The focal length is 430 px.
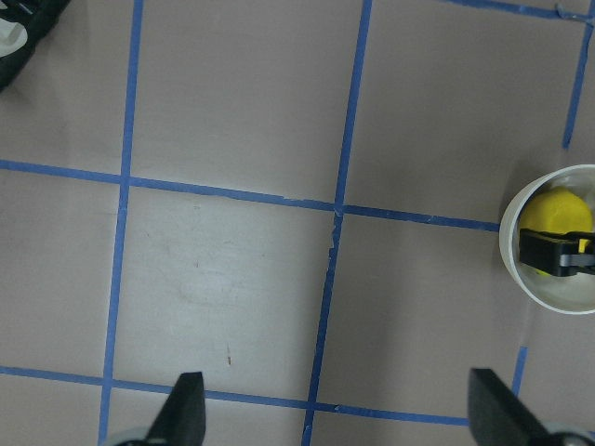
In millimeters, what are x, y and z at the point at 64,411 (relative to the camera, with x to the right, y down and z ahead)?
(-277, 219, 505)

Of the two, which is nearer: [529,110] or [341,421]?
[529,110]

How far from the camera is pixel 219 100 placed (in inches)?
18.35

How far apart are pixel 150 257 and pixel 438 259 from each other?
327 millimetres

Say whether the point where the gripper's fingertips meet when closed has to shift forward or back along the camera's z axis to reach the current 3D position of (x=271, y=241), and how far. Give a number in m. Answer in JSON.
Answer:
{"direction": "forward", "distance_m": 0.326}

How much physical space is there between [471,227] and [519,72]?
17.6cm

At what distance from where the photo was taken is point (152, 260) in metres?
0.486

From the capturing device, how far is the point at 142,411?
0.507 m

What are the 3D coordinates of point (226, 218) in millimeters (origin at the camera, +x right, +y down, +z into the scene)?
(-82, -7, 482)

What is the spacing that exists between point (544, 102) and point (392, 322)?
0.298 m

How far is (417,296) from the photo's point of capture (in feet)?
1.634

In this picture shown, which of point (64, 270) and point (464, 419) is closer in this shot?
point (64, 270)

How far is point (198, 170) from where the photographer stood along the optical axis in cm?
47.4

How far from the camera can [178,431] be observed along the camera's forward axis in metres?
0.116

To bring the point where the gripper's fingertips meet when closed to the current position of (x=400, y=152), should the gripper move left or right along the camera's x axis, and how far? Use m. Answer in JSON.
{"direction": "right", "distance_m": 0.099}

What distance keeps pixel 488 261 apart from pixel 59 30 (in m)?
0.533

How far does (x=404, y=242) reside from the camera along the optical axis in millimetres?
490

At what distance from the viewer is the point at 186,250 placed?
48.5 centimetres

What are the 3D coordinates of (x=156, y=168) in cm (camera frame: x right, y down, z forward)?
(-15.7, -6.2, 47.3)

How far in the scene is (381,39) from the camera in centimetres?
46.2

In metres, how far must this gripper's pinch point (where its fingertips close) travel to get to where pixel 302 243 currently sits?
0.329

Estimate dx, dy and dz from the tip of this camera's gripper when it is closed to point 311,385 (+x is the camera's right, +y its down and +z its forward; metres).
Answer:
(0.002, 0.132, 0.348)

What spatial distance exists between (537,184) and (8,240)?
562 millimetres

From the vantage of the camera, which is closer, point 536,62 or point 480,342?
point 536,62

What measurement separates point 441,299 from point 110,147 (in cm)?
40.9
